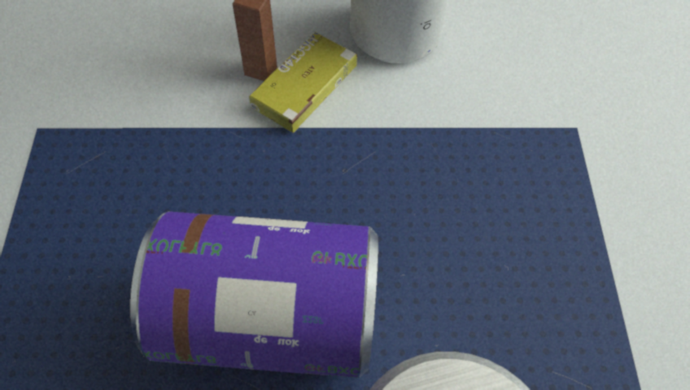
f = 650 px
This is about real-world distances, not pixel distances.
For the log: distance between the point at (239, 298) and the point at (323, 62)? approximately 20 centimetres
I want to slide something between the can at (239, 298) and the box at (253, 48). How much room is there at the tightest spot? approximately 13 centimetres
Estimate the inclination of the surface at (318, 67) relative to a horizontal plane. approximately 0 degrees
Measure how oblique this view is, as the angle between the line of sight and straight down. approximately 31 degrees
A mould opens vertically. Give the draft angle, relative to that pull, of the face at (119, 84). approximately 90 degrees
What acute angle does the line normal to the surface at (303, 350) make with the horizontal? approximately 27 degrees
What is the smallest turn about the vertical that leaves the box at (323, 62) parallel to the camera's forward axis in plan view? approximately 34 degrees
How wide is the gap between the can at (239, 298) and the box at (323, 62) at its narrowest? approximately 9 centimetres
